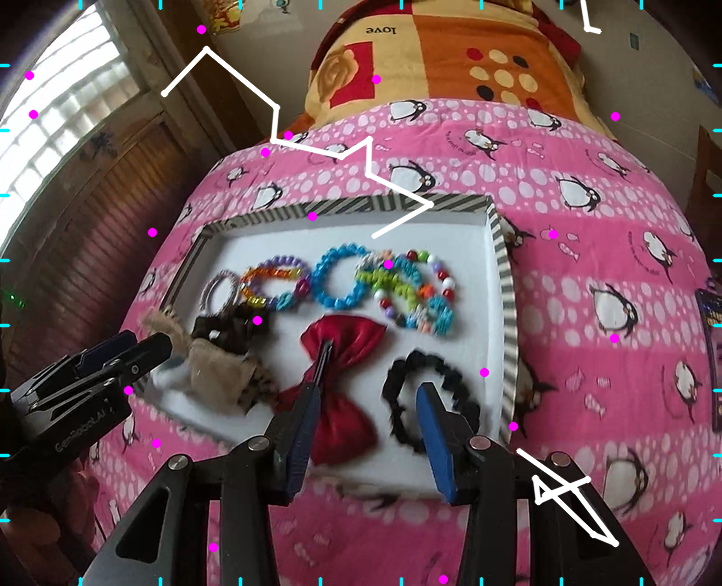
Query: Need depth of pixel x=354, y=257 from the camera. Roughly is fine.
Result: 252mm
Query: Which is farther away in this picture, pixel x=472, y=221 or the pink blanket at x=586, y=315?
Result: pixel x=472, y=221
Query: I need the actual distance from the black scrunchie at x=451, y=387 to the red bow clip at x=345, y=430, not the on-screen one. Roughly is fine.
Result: 73mm
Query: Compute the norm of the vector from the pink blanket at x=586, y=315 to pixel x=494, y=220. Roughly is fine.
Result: 111mm
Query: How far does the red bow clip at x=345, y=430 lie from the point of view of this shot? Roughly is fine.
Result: 170mm
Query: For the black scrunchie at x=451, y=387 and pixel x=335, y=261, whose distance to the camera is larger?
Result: pixel x=335, y=261
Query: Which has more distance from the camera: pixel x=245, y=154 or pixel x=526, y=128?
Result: pixel x=245, y=154
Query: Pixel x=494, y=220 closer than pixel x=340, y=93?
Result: yes
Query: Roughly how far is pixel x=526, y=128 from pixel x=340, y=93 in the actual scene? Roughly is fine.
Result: 302mm
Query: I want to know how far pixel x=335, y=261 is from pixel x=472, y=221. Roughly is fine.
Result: 135mm
